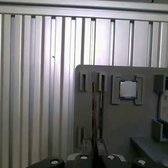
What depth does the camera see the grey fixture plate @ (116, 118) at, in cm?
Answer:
36.1 cm.
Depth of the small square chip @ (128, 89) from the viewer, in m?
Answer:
0.350 m.
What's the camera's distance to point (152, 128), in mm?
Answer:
363 mm.
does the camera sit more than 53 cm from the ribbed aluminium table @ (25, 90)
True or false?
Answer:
False.
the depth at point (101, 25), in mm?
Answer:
363 mm.
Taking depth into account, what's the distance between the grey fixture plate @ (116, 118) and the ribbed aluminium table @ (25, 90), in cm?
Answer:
19.1 cm.
